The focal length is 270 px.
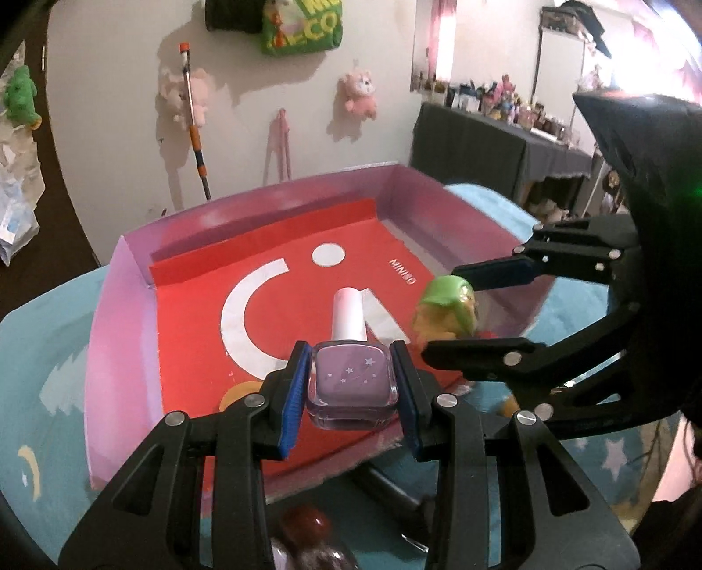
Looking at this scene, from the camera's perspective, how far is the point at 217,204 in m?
0.223

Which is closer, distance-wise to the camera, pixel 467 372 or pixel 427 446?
pixel 427 446

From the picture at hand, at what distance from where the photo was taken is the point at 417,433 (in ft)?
0.221

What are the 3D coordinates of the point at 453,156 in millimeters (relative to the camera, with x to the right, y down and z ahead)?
(522, -613, 1172)

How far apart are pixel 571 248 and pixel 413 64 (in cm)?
145.9

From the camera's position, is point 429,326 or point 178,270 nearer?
point 429,326

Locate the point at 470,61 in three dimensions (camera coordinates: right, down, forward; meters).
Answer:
(0.738, -1.326, 1.114)

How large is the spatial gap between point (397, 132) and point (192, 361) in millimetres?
1466

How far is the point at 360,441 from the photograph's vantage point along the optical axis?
139 mm

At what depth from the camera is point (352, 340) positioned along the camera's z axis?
0.111m

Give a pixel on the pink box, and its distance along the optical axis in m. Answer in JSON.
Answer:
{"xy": [123, 333], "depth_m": 0.143}

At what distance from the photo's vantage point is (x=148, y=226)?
0.641 ft

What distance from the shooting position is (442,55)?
1.039 meters

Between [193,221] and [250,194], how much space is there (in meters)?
0.060

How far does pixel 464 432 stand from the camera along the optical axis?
61 millimetres

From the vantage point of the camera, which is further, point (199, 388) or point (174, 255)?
point (174, 255)

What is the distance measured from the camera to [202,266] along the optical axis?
23.6cm

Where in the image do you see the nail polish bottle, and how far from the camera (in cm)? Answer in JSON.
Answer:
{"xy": [352, 386], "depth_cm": 9.5}

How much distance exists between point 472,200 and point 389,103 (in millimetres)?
1092
